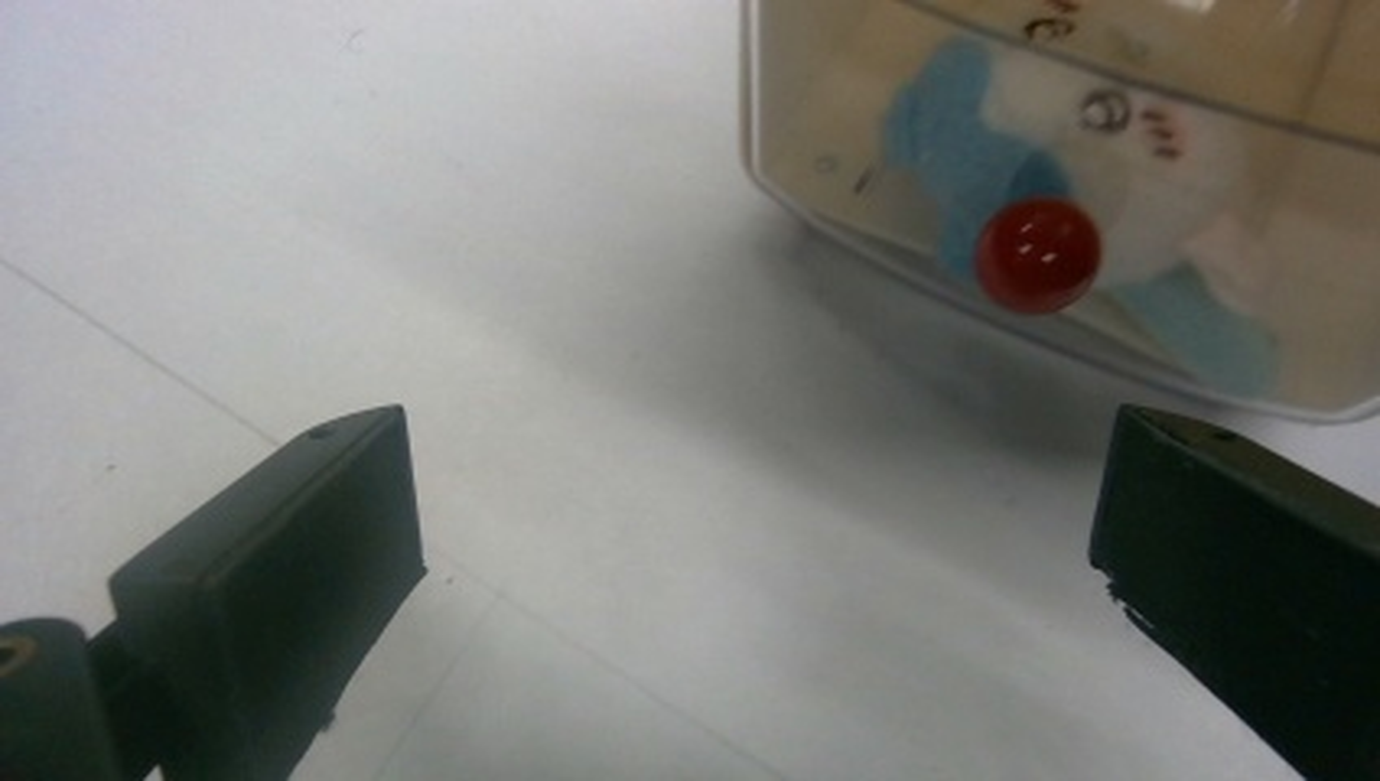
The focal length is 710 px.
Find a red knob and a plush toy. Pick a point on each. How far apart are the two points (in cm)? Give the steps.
Red knob: at (1036, 242), depth: about 10.0 cm
Plush toy: at (1075, 170), depth: about 11.8 cm
Offset across the image: about 2.2 cm
Depth offset = 11.8 - 10.0 = 1.8 cm
Distance = sqrt(offset across the image^2 + depth offset^2) = sqrt(2.2^2 + 1.8^2) = 2.8 cm
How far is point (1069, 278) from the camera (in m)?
0.100
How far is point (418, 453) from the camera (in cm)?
16.0
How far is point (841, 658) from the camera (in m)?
0.135
